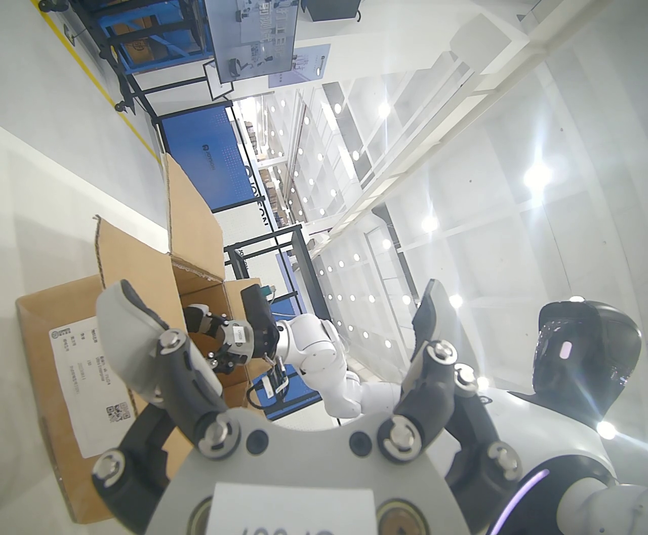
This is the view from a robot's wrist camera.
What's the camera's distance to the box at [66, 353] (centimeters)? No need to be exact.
20
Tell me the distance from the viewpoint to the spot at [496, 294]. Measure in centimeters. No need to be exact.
462
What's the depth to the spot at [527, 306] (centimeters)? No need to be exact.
417
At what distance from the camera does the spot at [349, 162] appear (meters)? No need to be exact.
5.83
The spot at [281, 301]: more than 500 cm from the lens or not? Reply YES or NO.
NO
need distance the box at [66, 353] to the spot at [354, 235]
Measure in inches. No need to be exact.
280
